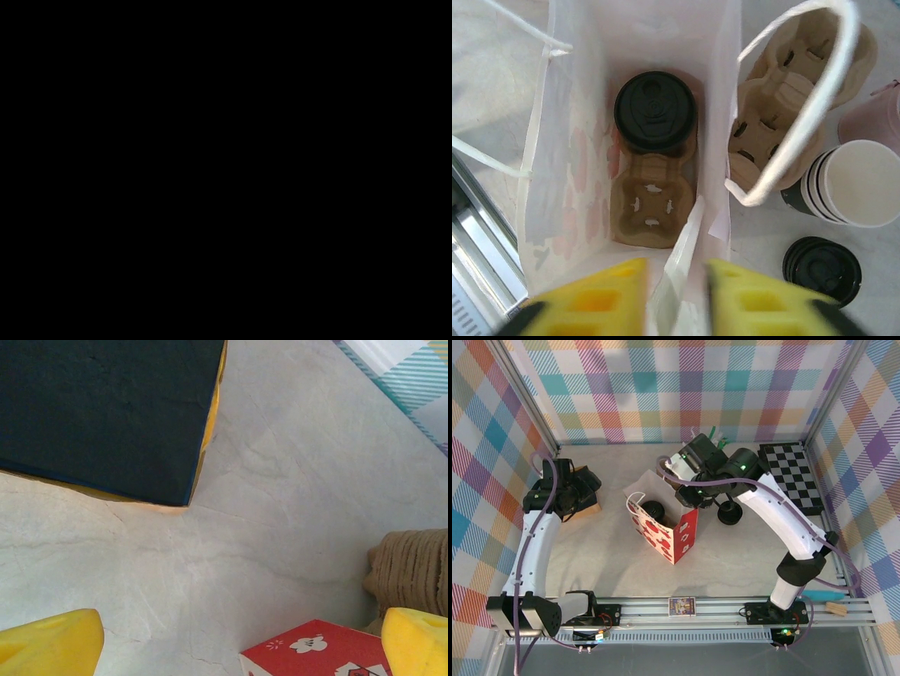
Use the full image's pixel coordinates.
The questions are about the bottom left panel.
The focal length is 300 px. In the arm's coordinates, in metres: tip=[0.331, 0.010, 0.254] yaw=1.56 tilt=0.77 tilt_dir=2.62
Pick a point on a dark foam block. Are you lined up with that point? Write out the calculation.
Dark foam block: at (108, 404)
Spot straight below the gripper: (142, 589)
Offset right in the image ≈ -0.046 m
Offset up in the image ≈ 0.169 m
Image right, in the arm's axes = (cos(yaw), sin(yaw)) = (cos(1.56), sin(1.56)) = (0.011, 1.000)
Image up, in the arm's axes = (-sin(yaw), cos(yaw)) = (-1.000, 0.011)
Move = offset right × image right + offset up × image up = -0.046 × (0.011, 1.000) + 0.169 × (-1.000, 0.011) = (-0.170, -0.044) m
Goal = tip + move = (0.331, 0.010) + (-0.170, -0.044) = (0.161, -0.034) m
Distance to move = √((-0.170)² + (-0.044)²) = 0.176 m
Lined up (within 0.02 m)? 0.176 ≥ 0.02, so no
